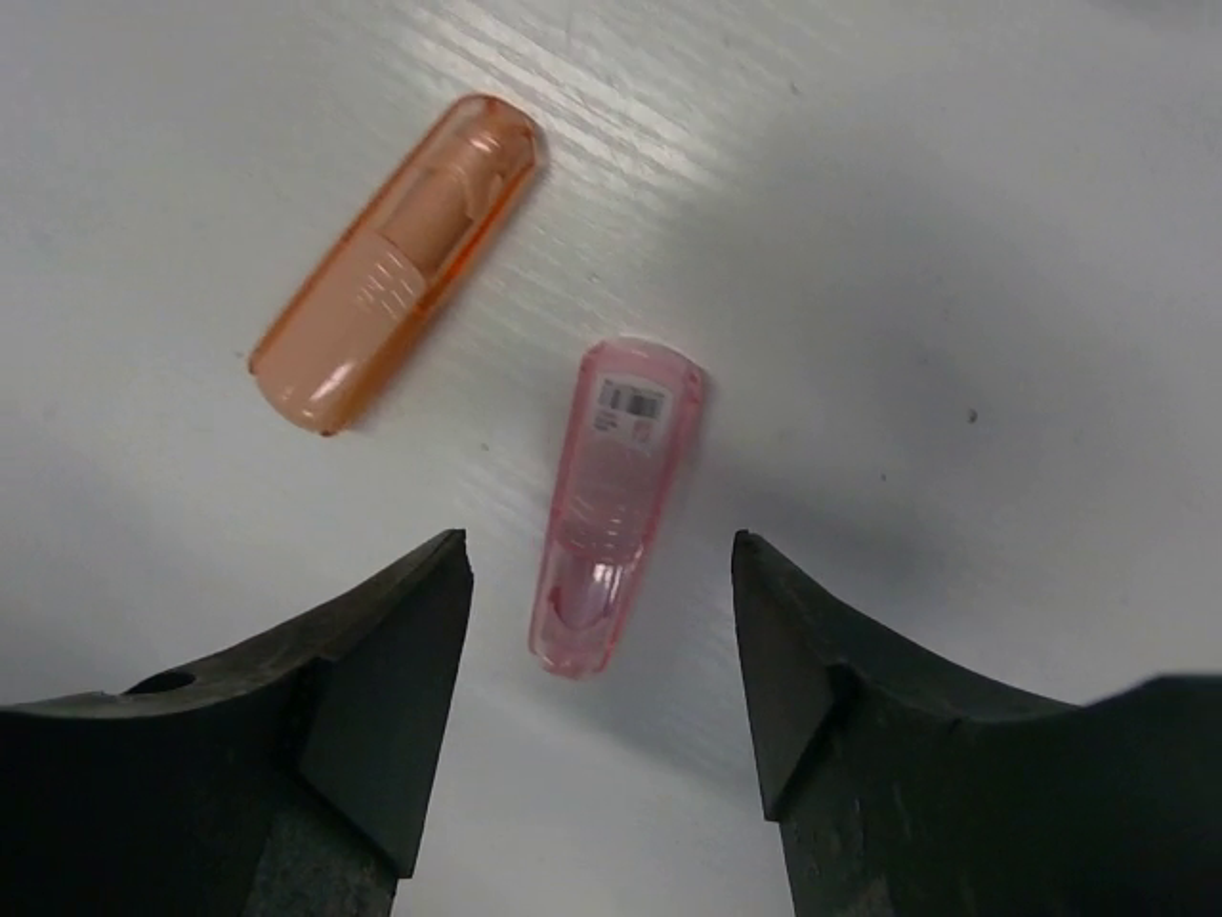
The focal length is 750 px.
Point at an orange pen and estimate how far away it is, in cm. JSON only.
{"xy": [354, 319], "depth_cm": 16.2}
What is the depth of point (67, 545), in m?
0.204
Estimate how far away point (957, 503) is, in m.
0.168
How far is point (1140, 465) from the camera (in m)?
0.161
